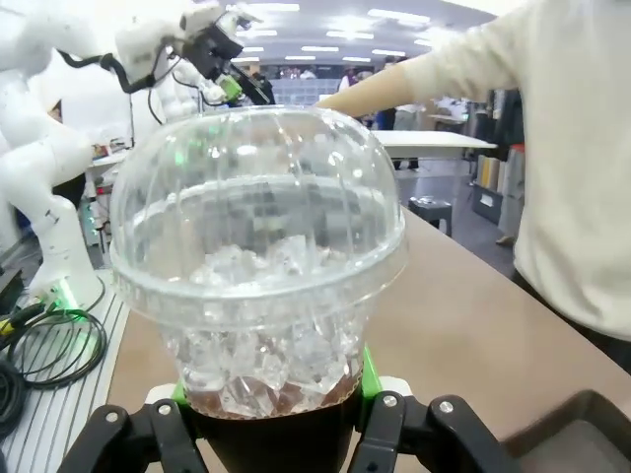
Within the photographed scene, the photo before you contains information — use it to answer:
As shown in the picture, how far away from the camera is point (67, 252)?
64.7 centimetres

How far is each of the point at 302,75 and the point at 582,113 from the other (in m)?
6.011

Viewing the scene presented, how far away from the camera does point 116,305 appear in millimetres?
721

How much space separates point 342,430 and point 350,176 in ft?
0.256

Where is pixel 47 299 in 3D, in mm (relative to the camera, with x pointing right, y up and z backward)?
(-603, -118, -636)

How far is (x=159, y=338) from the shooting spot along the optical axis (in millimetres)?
420

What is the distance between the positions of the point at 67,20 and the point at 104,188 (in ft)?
8.336

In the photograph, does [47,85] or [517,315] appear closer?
[517,315]

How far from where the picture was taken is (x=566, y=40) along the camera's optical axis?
1.208ft

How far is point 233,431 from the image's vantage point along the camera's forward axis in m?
0.093

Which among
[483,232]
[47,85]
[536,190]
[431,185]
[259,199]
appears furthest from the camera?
[431,185]

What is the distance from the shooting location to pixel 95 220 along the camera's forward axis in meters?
2.133

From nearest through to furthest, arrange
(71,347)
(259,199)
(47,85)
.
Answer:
(259,199), (71,347), (47,85)

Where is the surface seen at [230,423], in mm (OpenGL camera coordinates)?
(-24, -51, -92)

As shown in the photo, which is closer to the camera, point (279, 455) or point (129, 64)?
point (279, 455)

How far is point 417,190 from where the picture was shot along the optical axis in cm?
424.2

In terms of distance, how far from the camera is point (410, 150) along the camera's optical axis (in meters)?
2.072

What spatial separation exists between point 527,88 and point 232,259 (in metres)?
0.601

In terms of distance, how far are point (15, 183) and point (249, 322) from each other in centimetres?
72.0

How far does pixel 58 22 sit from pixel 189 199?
2.543ft

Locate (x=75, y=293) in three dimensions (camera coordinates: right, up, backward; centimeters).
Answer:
(-53.7, -10.4, -66.7)

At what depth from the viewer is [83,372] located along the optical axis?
20.53 inches

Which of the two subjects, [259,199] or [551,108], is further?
[551,108]
